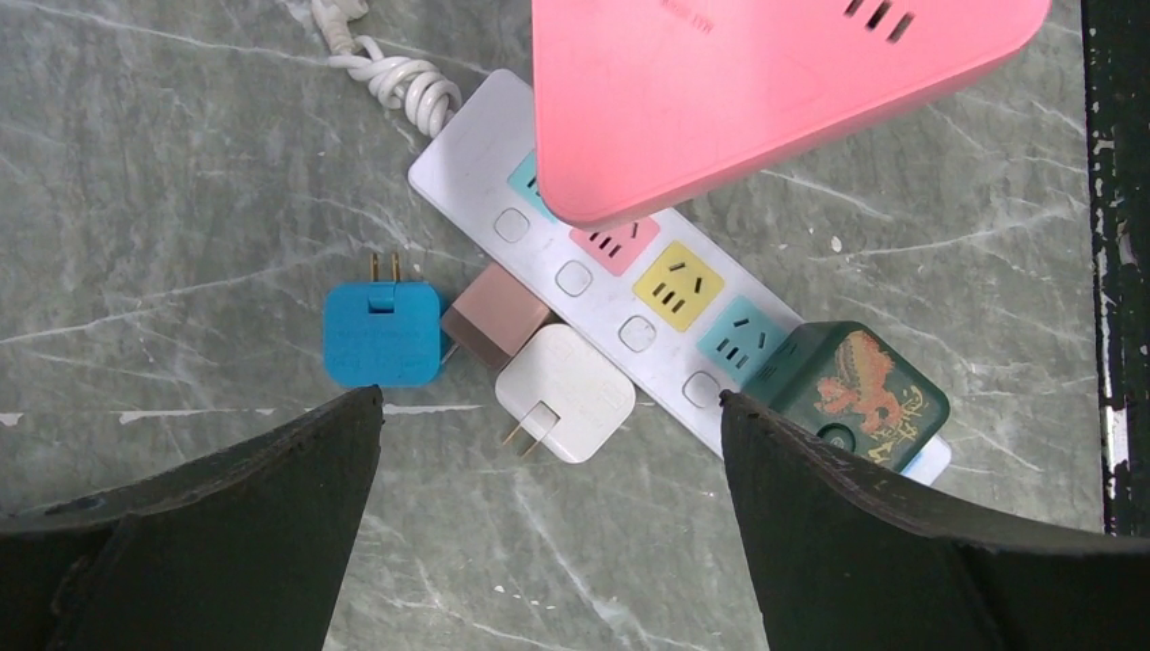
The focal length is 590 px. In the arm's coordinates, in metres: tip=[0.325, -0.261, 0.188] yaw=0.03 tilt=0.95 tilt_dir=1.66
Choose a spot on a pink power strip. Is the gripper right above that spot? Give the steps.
Pink power strip: at (692, 88)
Spot straight below the gripper: (587, 379)
Gap right in the picture ~ 0.036 m
Gap up in the picture ~ 0.081 m
Picture right, in the arm's axes = (cos(yaw), sin(yaw)) = (cos(0.03), sin(0.03)) = (1.000, 0.030)
Picture up, in the arm's axes = (-sin(yaw), cos(yaw)) = (-0.030, 1.000)
Move = gap right * picture right + gap up * picture up = 0.036 * (1.000, 0.030) + 0.081 * (-0.030, 1.000) = (0.034, 0.082) m
Target = tip + move = (0.325, -0.261) + (0.034, 0.082) = (0.359, -0.179) m
Length of the move = sqrt(0.034**2 + 0.082**2) = 0.089 m
Lined up (within 0.02 m)? 0.089 >= 0.02, so no
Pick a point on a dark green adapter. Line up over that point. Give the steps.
Dark green adapter: at (836, 380)
Spot straight below the gripper: (587, 379)
Gap right in the picture ~ 0.101 m
Gap up in the picture ~ 0.003 m
Picture right, in the arm's axes = (cos(yaw), sin(yaw)) = (cos(0.03), sin(0.03)) = (1.000, 0.030)
Picture up, in the arm's axes = (-sin(yaw), cos(yaw)) = (-0.030, 1.000)
Move = gap right * picture right + gap up * picture up = 0.101 * (1.000, 0.030) + 0.003 * (-0.030, 1.000) = (0.101, 0.006) m
Target = tip + move = (0.325, -0.261) + (0.101, 0.006) = (0.426, -0.255) m
Length of the move = sqrt(0.101**2 + 0.006**2) = 0.101 m
Lined up already (within 0.02 m)? 0.101 >= 0.02, so no
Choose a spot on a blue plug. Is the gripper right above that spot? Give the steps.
Blue plug: at (385, 339)
Spot straight below the gripper: (587, 379)
Gap right in the picture ~ -0.108 m
Gap up in the picture ~ 0.020 m
Picture right, in the arm's axes = (cos(yaw), sin(yaw)) = (cos(0.03), sin(0.03)) = (1.000, 0.030)
Picture up, in the arm's axes = (-sin(yaw), cos(yaw)) = (-0.030, 1.000)
Move = gap right * picture right + gap up * picture up = -0.108 * (1.000, 0.030) + 0.020 * (-0.030, 1.000) = (-0.109, 0.017) m
Target = tip + move = (0.325, -0.261) + (-0.109, 0.017) = (0.216, -0.244) m
Length of the move = sqrt((-0.109)**2 + 0.017**2) = 0.110 m
Lined up (within 0.02 m)? 0.110 >= 0.02, so no
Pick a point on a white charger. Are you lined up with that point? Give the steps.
White charger: at (564, 392)
Spot straight below the gripper: (587, 379)
Gap right in the picture ~ -0.012 m
Gap up in the picture ~ -0.007 m
Picture right, in the arm's axes = (cos(yaw), sin(yaw)) = (cos(0.03), sin(0.03)) = (1.000, 0.030)
Picture up, in the arm's axes = (-sin(yaw), cos(yaw)) = (-0.030, 1.000)
Move = gap right * picture right + gap up * picture up = -0.012 * (1.000, 0.030) + (-0.007) * (-0.030, 1.000) = (-0.012, -0.007) m
Target = tip + move = (0.325, -0.261) + (-0.012, -0.007) = (0.313, -0.268) m
Length of the move = sqrt((-0.012)**2 + (-0.007)**2) = 0.014 m
Lined up (within 0.02 m)? 0.014 < 0.02, so yes
